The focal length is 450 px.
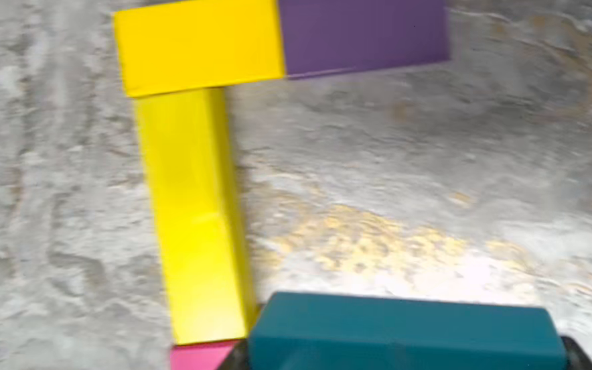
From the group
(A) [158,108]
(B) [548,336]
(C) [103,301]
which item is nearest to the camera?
(B) [548,336]

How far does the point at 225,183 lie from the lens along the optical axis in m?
0.189

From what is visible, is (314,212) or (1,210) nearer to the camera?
(314,212)

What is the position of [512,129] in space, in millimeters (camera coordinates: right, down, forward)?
(85, -19, 163)

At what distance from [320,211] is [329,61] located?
0.059 m

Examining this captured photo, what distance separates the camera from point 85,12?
20.0 cm

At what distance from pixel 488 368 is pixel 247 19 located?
0.133 m

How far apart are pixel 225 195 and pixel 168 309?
0.191 feet

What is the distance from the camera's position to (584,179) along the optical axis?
15.8 cm

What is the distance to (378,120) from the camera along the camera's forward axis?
17.8 centimetres

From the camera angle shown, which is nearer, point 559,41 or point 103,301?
point 559,41

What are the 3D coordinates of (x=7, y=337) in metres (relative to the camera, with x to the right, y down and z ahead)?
(-0.117, 0.057, 0.240)

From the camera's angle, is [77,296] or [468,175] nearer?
[468,175]

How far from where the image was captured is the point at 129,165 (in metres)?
0.209

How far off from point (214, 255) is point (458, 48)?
120mm

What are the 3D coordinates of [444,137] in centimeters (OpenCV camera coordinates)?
(5.9, -1.7, 17.2)

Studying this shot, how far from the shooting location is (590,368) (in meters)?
0.077

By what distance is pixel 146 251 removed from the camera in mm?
215

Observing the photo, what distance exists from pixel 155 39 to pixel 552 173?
15.9 centimetres

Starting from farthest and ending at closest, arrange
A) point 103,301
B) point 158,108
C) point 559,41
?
point 103,301 → point 158,108 → point 559,41

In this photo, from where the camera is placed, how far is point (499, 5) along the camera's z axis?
0.155 metres

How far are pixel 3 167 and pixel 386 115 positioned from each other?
0.162 meters

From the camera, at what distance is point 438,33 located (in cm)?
14.9
